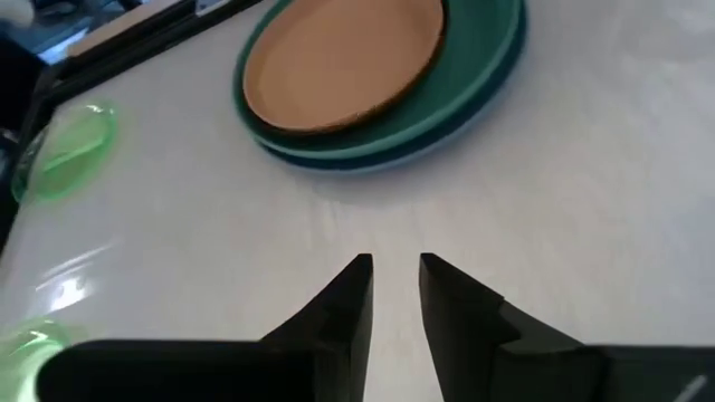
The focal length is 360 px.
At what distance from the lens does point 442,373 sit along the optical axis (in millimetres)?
83

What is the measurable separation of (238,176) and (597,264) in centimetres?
28.4

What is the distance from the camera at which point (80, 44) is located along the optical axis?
569 mm

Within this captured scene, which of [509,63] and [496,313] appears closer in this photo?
[496,313]

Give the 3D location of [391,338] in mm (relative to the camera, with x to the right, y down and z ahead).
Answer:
(19, 83, 224)

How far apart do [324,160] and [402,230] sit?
0.08m

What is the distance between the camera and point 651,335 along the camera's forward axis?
0.18 metres

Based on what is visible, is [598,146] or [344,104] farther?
[344,104]

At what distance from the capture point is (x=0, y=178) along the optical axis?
449mm

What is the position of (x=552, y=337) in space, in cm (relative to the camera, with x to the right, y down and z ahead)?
(3.2, 2.2, 6.0)

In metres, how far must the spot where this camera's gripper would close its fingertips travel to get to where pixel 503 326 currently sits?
0.05

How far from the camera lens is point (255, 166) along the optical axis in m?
0.33

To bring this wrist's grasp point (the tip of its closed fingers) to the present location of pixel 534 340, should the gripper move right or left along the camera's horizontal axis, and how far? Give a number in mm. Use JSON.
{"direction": "right", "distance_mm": 18}

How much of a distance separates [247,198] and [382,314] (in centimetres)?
16.0

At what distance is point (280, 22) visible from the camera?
1.133 feet

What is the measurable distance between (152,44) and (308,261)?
414mm

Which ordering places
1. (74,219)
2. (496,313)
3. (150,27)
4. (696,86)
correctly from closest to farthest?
(496,313), (696,86), (74,219), (150,27)

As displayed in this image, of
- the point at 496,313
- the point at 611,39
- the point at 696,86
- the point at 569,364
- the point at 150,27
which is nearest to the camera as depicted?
the point at 569,364

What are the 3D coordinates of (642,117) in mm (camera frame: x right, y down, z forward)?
(181, -56, 229)

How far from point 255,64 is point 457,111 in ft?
0.65

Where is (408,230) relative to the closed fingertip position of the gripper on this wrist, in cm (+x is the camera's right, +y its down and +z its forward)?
(2.3, -0.1, 14.2)

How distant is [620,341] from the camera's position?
18.4 cm

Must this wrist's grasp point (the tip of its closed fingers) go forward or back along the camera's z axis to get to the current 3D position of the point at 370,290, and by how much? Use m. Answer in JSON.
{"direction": "back", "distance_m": 0.025}

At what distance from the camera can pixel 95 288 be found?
1.093 ft

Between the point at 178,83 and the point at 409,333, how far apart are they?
1.325ft

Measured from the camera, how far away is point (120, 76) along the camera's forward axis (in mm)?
498

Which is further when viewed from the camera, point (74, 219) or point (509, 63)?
point (74, 219)
